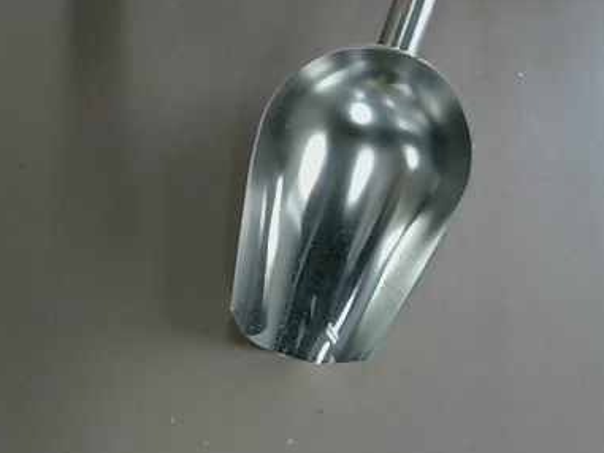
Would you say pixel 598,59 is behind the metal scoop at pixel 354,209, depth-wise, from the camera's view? Yep.
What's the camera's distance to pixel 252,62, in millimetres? The range from the camera to pixel 252,62 is 362 mm.
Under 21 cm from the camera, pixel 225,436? Nope.
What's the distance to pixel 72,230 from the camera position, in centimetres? Pixel 72,230 has a depth from the camera of 33.8 cm.
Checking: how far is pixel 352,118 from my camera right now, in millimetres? The camera sees pixel 352,118 at a depth of 330 mm.
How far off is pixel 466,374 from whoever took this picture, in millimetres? The distance between the lens and pixel 466,374 is 370 mm.
